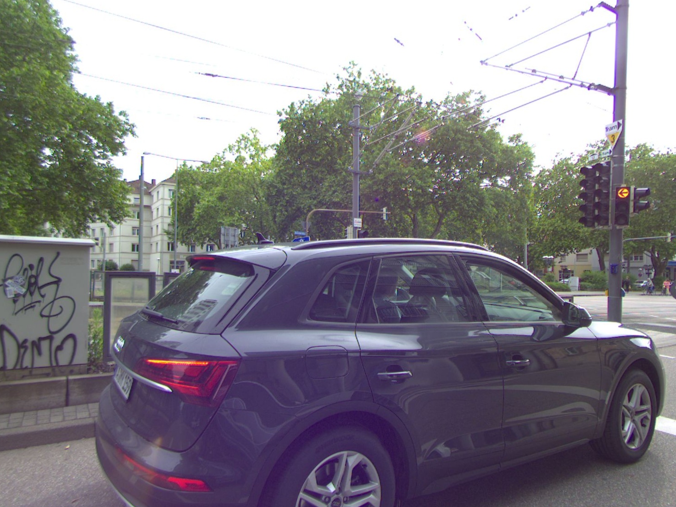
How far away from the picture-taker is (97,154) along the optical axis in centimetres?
3608

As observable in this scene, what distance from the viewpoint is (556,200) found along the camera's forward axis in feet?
254

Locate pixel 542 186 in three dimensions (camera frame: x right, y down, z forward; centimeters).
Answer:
(3566, -1128, 8133)

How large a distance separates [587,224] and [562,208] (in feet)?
240

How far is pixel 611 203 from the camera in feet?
33.1

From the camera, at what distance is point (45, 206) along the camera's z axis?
33.4m

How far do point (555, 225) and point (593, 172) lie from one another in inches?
2741

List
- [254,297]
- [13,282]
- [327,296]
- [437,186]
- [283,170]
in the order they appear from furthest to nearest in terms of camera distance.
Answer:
[283,170] > [437,186] > [13,282] > [327,296] > [254,297]

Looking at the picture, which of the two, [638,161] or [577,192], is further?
[638,161]

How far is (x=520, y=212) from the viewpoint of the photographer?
44.5 m

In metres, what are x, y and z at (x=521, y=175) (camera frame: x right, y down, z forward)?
(16.46, -6.78, 41.84)

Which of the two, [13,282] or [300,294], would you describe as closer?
[300,294]

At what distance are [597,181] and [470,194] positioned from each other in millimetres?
27631

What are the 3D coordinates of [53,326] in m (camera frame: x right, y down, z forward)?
(-2.64, 0.65, 4.03)

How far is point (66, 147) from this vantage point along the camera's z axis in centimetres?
2962

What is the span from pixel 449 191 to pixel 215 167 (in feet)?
132

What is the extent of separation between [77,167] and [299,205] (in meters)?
20.0

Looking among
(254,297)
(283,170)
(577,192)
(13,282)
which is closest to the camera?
(254,297)

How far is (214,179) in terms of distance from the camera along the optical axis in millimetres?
63462

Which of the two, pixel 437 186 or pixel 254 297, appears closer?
pixel 254 297

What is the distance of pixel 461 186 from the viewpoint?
1491 inches

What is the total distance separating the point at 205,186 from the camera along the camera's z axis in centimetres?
6423

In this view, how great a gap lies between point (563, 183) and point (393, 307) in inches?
3215
